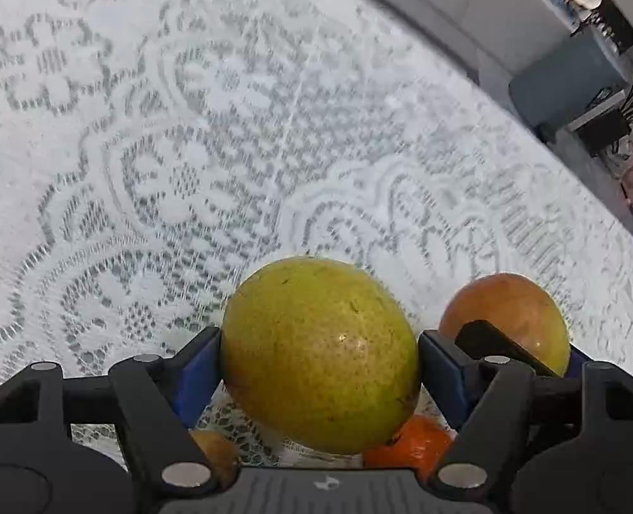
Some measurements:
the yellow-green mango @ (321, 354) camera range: 122 mm.
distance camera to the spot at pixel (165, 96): 228 mm.
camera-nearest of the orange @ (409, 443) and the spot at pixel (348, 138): The orange @ (409, 443).
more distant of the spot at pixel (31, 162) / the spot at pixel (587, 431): The spot at pixel (31, 162).
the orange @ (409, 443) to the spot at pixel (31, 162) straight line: 208 mm.
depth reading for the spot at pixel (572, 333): 372 mm.
